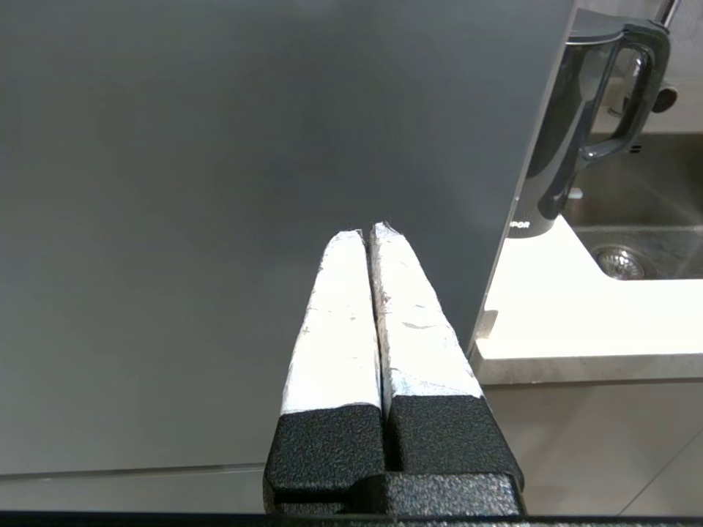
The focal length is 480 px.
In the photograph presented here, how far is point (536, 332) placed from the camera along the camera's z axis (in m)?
0.469

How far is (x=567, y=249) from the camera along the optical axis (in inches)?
22.44

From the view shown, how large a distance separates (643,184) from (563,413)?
0.564 m

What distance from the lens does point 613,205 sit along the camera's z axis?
895mm

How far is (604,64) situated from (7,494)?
2.196 feet

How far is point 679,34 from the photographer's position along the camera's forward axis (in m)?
0.819

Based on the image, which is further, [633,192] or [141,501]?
[633,192]

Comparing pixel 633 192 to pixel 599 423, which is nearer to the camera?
pixel 599 423

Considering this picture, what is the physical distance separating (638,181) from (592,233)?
118mm

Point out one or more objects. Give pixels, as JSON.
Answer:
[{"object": "grey cabinet panel", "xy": [147, 219]}]

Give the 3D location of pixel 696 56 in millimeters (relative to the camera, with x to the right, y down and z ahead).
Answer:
(592, -356, 853)

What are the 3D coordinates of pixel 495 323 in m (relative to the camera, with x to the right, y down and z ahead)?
(0.141, 0.060, 0.477)

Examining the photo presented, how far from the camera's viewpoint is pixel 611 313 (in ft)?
1.616

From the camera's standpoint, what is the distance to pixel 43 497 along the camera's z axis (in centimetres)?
40.5

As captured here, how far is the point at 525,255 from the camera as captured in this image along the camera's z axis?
0.561 meters

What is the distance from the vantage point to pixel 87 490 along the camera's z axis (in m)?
0.409

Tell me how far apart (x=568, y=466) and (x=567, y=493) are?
0.275 ft

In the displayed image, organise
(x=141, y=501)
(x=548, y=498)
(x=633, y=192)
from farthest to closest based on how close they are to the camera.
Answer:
(x=633, y=192)
(x=548, y=498)
(x=141, y=501)
